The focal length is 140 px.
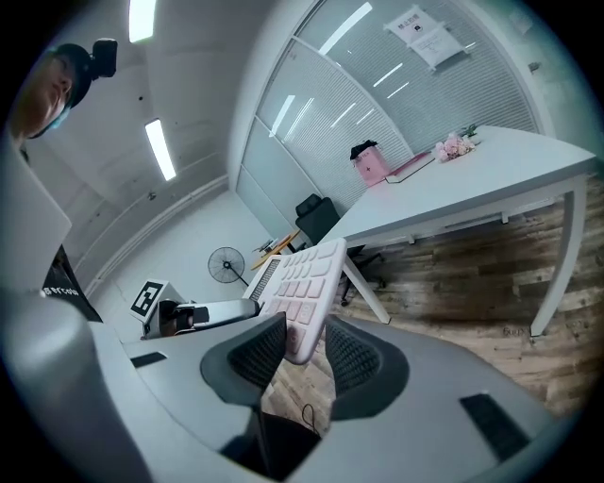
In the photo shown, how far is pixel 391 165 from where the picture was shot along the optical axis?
1.09 meters

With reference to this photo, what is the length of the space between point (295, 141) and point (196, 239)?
3.13m

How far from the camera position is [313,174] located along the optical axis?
170.3 cm

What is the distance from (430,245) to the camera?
1.11 metres

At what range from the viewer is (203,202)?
318.9 cm

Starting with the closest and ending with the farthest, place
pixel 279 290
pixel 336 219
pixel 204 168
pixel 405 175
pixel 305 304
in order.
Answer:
pixel 305 304 < pixel 279 290 < pixel 405 175 < pixel 336 219 < pixel 204 168

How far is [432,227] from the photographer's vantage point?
0.33 m

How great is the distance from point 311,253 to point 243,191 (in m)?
3.56

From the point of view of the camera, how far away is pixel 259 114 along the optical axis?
4.996 feet

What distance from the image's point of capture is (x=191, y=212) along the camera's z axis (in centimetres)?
303.3

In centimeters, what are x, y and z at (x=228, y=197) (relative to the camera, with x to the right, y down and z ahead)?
(-201.6, -125.5, 346.5)

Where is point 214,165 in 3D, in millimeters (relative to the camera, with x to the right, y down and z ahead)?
(-2230, -1971, 2952)

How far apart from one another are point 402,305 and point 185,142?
4.04 meters

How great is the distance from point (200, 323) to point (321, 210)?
5.624 feet

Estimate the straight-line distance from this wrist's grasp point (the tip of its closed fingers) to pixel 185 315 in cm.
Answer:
13.9

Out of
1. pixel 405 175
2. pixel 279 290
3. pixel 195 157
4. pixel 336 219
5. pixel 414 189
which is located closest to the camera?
pixel 279 290

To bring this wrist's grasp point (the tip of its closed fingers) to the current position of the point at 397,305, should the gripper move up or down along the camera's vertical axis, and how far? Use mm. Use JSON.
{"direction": "down", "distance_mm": 413}

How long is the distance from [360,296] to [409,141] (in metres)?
1.46

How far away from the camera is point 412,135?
31.95 inches

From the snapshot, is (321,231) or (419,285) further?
(321,231)

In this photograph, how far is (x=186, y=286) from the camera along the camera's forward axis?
2709 millimetres

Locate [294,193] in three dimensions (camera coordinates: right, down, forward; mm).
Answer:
(-142, -788, 2145)

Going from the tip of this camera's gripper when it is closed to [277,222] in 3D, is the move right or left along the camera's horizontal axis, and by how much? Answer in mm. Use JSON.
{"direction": "left", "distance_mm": 556}

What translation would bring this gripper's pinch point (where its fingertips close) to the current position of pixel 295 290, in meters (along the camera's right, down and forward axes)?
(-0.001, -0.008, 0.029)

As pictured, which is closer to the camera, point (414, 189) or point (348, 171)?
point (414, 189)

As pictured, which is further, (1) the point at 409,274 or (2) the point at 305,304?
(1) the point at 409,274

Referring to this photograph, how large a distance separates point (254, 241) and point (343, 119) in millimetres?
3154
